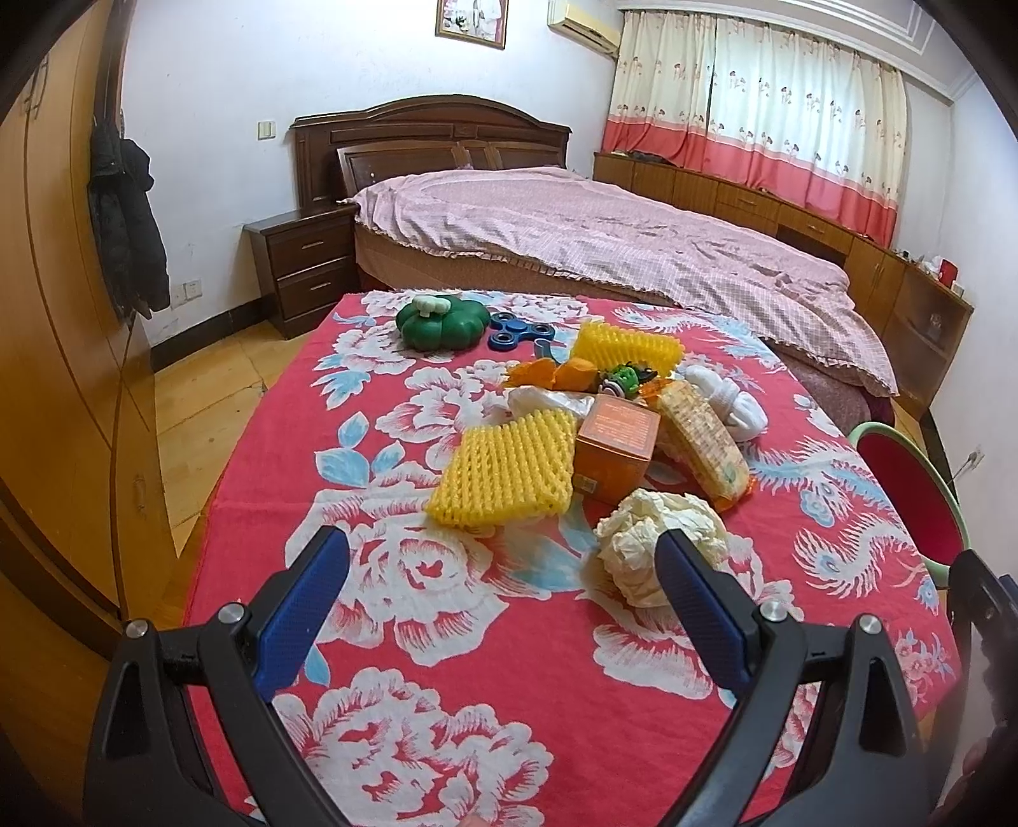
**How long is the small orange cardboard box in reality? I need it in centimeters. Just the number.**
6.4

**How much jaw opening does the small orange cardboard box require? I need it in centimeters. Just the number.**
4.3

**Estimate the distance that separates the small orange cardboard box at pixel (614, 446) and the bench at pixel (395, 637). I need it in centimeters. Just the number.**
15.2

**Could you estimate how far the bench is from the camera? I need it in centimeters. Just the number.**
16.3

